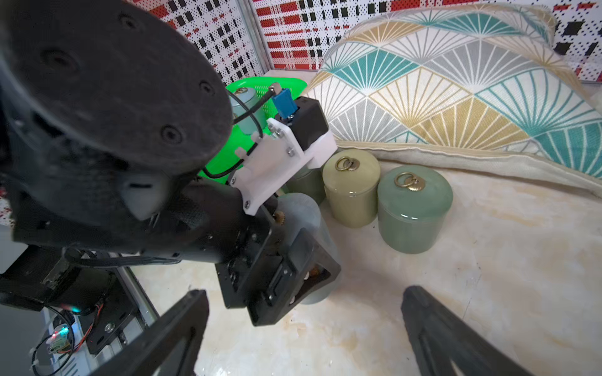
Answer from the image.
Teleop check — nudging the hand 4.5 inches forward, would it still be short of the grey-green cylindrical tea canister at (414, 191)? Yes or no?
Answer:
yes
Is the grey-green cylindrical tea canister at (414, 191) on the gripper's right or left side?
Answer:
right
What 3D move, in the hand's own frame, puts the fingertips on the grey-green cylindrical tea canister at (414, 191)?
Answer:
right by 5.1 inches, down by 1.0 inches and forward by 6.0 inches
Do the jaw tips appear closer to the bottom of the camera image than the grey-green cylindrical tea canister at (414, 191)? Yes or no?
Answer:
yes
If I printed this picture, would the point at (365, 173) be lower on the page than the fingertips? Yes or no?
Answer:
no
